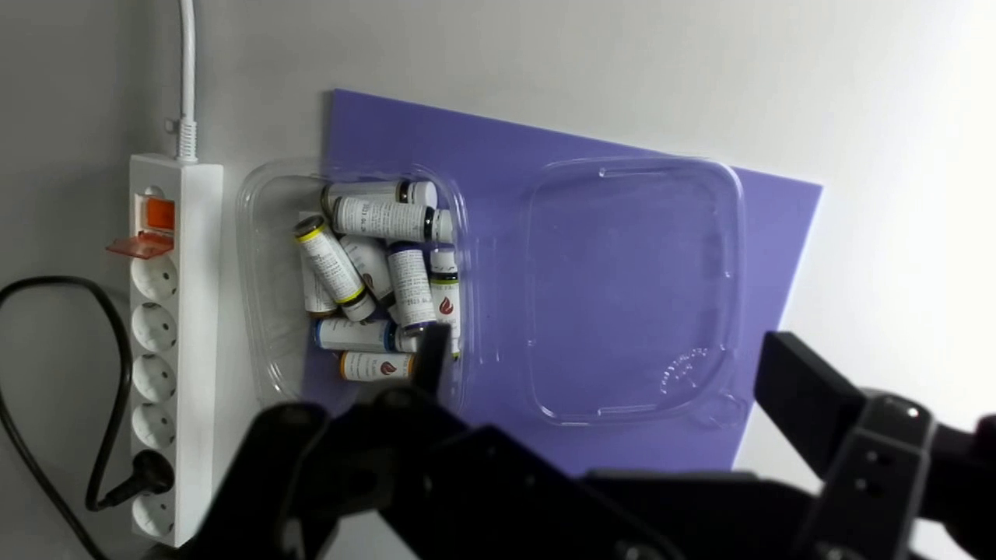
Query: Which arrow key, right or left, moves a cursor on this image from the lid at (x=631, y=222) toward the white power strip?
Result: left
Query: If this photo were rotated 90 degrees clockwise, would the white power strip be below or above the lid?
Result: above
